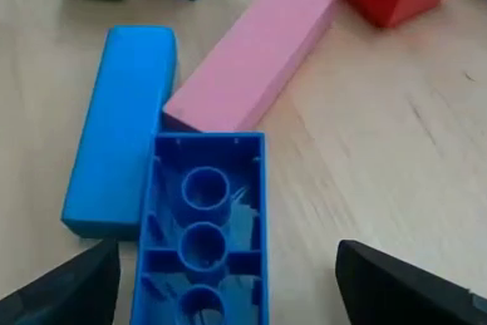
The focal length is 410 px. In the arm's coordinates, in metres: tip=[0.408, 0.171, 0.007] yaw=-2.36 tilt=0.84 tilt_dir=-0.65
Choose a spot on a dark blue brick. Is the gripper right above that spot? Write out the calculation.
Dark blue brick: pixel (201, 275)
Where the gripper would land: (231, 262)
Offset right in the picture ~ -0.006 m
Offset up in the picture ~ -0.006 m
Picture right, in the arm's axes = (cos(yaw), sin(yaw)) = (cos(-2.36), sin(-2.36)) = (-0.710, -0.704)
Picture up, in the arm's axes = (-sin(yaw), cos(yaw)) = (0.704, -0.710)
Move = offset right * picture right + offset up * picture up = -0.006 * (-0.710, -0.704) + (-0.006) * (0.704, -0.710) = (0.000, 0.008) m
Target = tip + move = (0.408, 0.171) + (0.000, 0.008) = (0.408, 0.179) m
Length of the move = sqrt(0.000**2 + 0.008**2) = 0.008 m
Lined up (within 0.02 m)? 0.008 < 0.02, so yes
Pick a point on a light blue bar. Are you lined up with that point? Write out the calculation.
Light blue bar: pixel (118, 126)
Where the gripper would land: (231, 262)
Offset right in the picture ~ -0.033 m
Offset up in the picture ~ 0.042 m
Picture right, in the arm's axes = (cos(yaw), sin(yaw)) = (cos(-2.36), sin(-2.36)) = (-0.710, -0.704)
Picture up, in the arm's axes = (-sin(yaw), cos(yaw)) = (0.704, -0.710)
Move = offset right * picture right + offset up * picture up = -0.033 * (-0.710, -0.704) + 0.042 * (0.704, -0.710) = (0.053, -0.007) m
Target = tip + move = (0.408, 0.171) + (0.053, -0.007) = (0.461, 0.164) m
Length of the move = sqrt(0.053**2 + (-0.007)**2) = 0.053 m
Lined up (within 0.02 m)? 0.053 >= 0.02, so no
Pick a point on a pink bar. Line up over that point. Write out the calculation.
Pink bar: pixel (251, 54)
Where the gripper would land: (231, 262)
Offset right in the picture ~ 0.010 m
Offset up in the picture ~ 0.069 m
Picture right, in the arm's axes = (cos(yaw), sin(yaw)) = (cos(-2.36), sin(-2.36)) = (-0.710, -0.704)
Picture up, in the arm's axes = (-sin(yaw), cos(yaw)) = (0.704, -0.710)
Move = offset right * picture right + offset up * picture up = 0.010 * (-0.710, -0.704) + 0.069 * (0.704, -0.710) = (0.041, -0.056) m
Target = tip + move = (0.408, 0.171) + (0.041, -0.056) = (0.449, 0.115) m
Length of the move = sqrt(0.041**2 + (-0.056)**2) = 0.069 m
Lined up already (within 0.02 m)? 0.069 >= 0.02, so no
